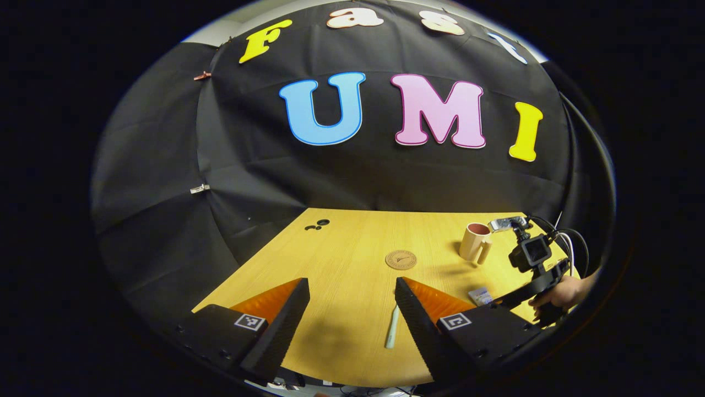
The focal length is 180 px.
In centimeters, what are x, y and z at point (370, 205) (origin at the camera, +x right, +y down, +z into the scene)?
(8.1, 1.0, 74.1)

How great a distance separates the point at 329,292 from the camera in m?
0.352

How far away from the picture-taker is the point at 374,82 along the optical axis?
1.568 ft

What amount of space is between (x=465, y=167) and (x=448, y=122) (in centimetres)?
20.5

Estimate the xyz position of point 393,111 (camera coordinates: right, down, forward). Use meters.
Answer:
(0.145, -0.359, 0.520)

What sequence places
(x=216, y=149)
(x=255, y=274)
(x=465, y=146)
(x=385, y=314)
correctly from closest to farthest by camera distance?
(x=385, y=314), (x=255, y=274), (x=465, y=146), (x=216, y=149)

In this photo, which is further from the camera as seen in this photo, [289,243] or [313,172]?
[313,172]

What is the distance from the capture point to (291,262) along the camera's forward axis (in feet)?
1.493

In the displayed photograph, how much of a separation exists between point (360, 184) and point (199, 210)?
2.421 feet

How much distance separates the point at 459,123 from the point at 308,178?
2.128 feet

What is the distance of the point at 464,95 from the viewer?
1.384 feet

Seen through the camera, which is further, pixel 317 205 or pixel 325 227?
pixel 317 205

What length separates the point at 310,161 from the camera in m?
0.669

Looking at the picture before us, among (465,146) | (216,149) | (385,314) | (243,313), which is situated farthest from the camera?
(216,149)

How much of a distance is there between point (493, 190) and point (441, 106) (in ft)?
1.447

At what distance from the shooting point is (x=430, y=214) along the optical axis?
2.312 feet

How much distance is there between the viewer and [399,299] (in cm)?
12.9

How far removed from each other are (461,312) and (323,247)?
0.489 m

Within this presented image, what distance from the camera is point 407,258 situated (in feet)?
1.473

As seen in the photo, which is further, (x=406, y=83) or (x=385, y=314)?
(x=406, y=83)

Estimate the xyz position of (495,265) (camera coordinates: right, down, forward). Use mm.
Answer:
(414, 201, 349)

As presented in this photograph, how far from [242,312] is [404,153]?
2.127 feet

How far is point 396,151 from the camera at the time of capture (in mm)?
596
